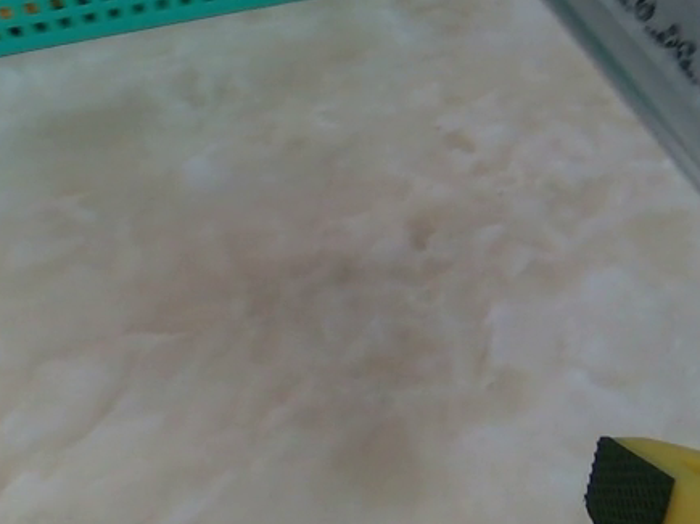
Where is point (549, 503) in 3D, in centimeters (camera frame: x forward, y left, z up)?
(21.3, -6.3, -7.7)

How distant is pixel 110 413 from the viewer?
210mm

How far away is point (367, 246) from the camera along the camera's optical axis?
247 mm

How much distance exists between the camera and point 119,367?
0.710 ft

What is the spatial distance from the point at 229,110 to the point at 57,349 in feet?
0.399

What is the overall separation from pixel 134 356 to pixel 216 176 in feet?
0.262

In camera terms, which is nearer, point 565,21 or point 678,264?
point 678,264

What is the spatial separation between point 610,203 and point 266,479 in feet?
0.566

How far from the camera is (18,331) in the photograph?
21.8 cm

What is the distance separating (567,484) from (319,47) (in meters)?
0.204

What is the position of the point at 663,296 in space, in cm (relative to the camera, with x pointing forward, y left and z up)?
(24.9, -11.7, -1.3)

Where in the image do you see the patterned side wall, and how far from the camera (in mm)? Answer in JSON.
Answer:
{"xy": [671, 0], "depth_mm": 348}

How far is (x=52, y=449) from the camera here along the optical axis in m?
0.203

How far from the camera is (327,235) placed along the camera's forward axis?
0.247 metres

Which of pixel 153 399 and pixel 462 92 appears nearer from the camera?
pixel 153 399

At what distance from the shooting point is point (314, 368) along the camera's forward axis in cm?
22.4

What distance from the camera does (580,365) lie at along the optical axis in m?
0.234

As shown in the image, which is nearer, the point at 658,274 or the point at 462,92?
the point at 658,274
